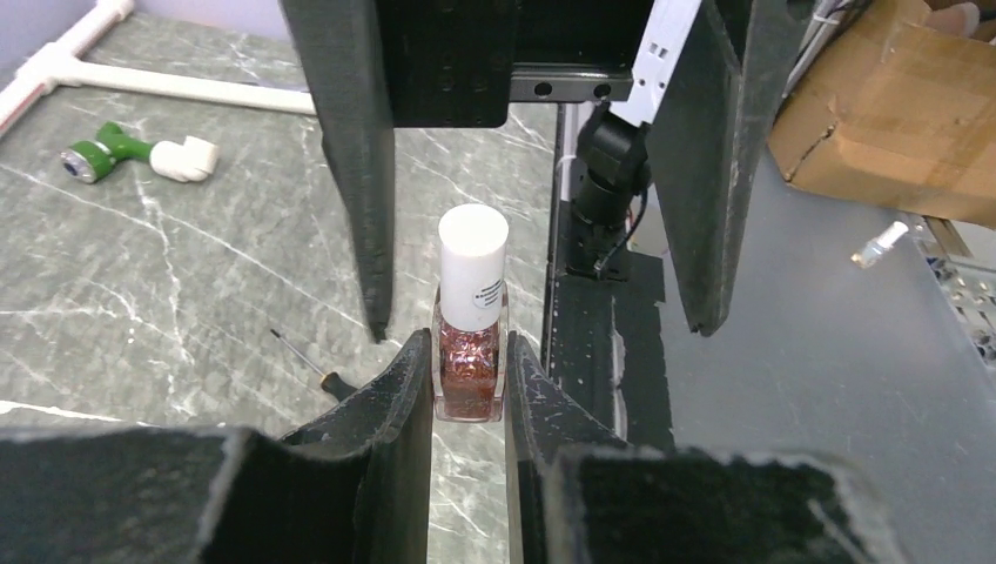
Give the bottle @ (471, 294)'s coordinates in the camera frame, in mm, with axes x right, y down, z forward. (-6, 2, 116)
